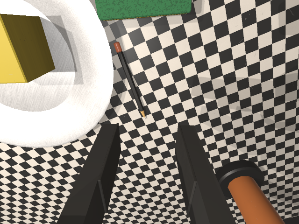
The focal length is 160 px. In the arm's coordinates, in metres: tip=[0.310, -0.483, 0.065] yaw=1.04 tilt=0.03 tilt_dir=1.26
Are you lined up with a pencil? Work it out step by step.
Pencil: pixel (129, 77)
Going straight down, the gripper lands at: (145, 77)
Offset right in the picture ≈ -0.022 m
Offset up in the picture ≈ 0.002 m
Picture right, in the arm's axes = (cos(yaw), sin(yaw)) = (cos(1.04), sin(1.04)) = (0.506, 0.862)
Picture up, in the arm's axes = (-sin(yaw), cos(yaw)) = (-0.862, 0.506)
Move = offset right × picture right + offset up × picture up = -0.022 × (0.506, 0.862) + 0.002 × (-0.862, 0.506) = (-0.013, -0.018) m
Target = tip + move = (0.310, -0.483) + (-0.013, -0.018) = (0.297, -0.501) m
Length of the move = √((-0.013)² + (-0.018)²) = 0.022 m
Lined up (within 0.02 m)? 0.022 ≥ 0.02, so no
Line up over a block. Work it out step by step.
Block: pixel (23, 49)
Going straight down, the gripper lands at: (145, 77)
Offset right in the picture ≈ -0.117 m
Offset up in the picture ≈ 0.041 m
Picture right, in the arm's axes = (cos(yaw), sin(yaw)) = (cos(1.04), sin(1.04)) = (0.506, 0.862)
Picture up, in the arm's axes = (-sin(yaw), cos(yaw)) = (-0.862, 0.506)
Move = offset right × picture right + offset up × picture up = -0.117 × (0.506, 0.862) + 0.041 × (-0.862, 0.506) = (-0.095, -0.080) m
Target = tip + move = (0.310, -0.483) + (-0.095, -0.080) = (0.215, -0.563) m
Length of the move = √((-0.095)² + (-0.080)²) = 0.124 m
Lined up before the move (within 0.02 m)? 0.124 ≥ 0.02, so no
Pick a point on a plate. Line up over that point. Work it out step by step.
Plate: pixel (65, 88)
Going straight down, the gripper lands at: (145, 77)
Offset right in the picture ≈ -0.111 m
Offset up in the picture ≈ -0.015 m
Picture right, in the arm's axes = (cos(yaw), sin(yaw)) = (cos(1.04), sin(1.04)) = (0.506, 0.862)
Picture up, in the arm's axes = (-sin(yaw), cos(yaw)) = (-0.862, 0.506)
Move = offset right × picture right + offset up × picture up = -0.111 × (0.506, 0.862) + (-0.015) × (-0.862, 0.506) = (-0.043, -0.103) m
Target = tip + move = (0.310, -0.483) + (-0.043, -0.103) = (0.267, -0.586) m
Length of the move = √((-0.043)² + (-0.103)²) = 0.112 m
Lined up before the move (within 0.02 m)? 0.112 ≥ 0.02, so no
